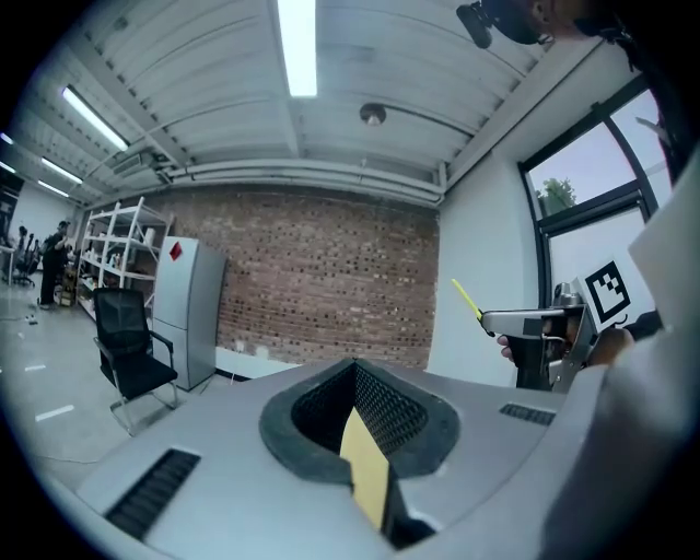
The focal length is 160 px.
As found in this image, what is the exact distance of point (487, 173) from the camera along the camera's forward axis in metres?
1.132

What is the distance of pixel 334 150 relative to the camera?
1.636 m

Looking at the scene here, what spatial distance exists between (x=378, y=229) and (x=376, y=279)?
1.988 ft

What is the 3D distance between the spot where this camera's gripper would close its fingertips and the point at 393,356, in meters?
1.924

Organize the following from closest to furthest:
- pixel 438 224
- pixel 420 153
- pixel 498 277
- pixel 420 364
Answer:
pixel 498 277 < pixel 420 153 < pixel 420 364 < pixel 438 224

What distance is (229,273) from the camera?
1.671 m

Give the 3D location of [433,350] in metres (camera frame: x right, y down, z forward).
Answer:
(0.979, 0.865, 1.761)

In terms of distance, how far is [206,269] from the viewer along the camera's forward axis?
1.312 m

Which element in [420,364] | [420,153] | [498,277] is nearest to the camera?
[498,277]

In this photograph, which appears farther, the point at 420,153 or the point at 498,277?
the point at 420,153

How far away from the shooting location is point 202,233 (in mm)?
1669

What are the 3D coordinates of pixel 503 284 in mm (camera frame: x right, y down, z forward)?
(1149, 49, 986)

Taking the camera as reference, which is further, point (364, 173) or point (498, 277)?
point (364, 173)

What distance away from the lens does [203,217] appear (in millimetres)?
1687

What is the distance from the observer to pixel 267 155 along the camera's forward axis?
166.9cm

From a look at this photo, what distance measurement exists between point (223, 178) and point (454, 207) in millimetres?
2884

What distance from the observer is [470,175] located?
1367 millimetres

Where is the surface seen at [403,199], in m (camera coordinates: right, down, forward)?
(0.654, -1.010, 1.937)

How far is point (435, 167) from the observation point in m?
1.647

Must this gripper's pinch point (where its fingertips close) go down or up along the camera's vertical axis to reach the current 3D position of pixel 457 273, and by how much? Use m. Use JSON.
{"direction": "up", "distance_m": 0.101}

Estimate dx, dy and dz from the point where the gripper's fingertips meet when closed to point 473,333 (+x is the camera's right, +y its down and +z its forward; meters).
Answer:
(1.070, 0.434, 1.124)

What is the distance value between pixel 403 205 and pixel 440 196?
18.86 inches

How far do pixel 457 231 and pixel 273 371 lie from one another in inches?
102.12

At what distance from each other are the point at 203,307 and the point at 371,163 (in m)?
2.487

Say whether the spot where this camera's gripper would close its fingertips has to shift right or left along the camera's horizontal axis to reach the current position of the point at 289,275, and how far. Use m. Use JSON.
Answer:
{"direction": "left", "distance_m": 0.698}

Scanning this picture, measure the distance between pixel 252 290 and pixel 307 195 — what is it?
1.307m
